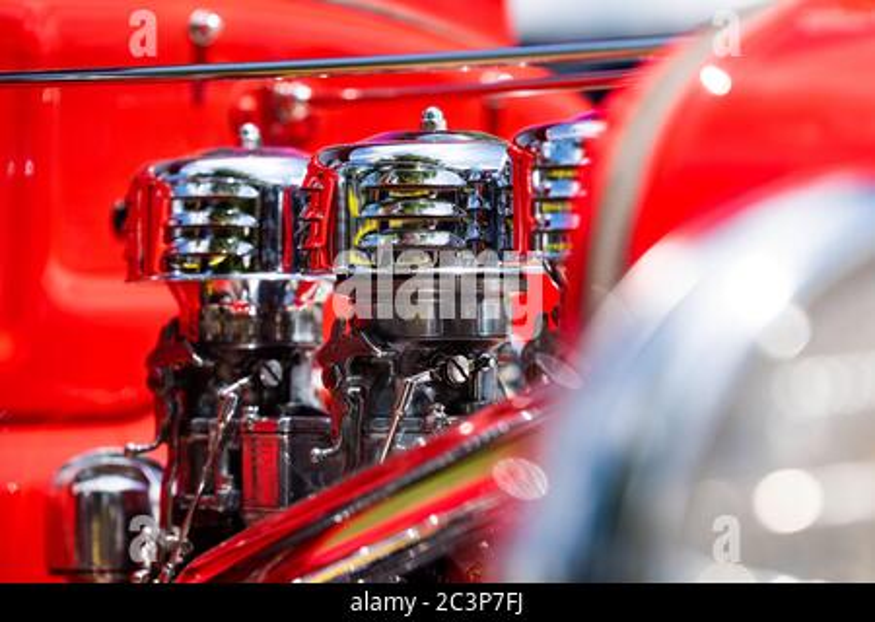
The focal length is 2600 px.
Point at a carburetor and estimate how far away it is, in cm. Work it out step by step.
Location: (228, 341)
Edge pixels: (220, 150), (236, 527)
Apparent size = sqrt((236 - 220)^2 + (527 - 150)^2) = 377 px
Physical size: about 21.0 cm
Distance from the camera = focal length * physical size / apparent size = 2600 * 21.0 / 377 = 144.8 cm
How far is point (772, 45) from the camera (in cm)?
117.0
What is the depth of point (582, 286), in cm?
117.4
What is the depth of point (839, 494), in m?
1.007
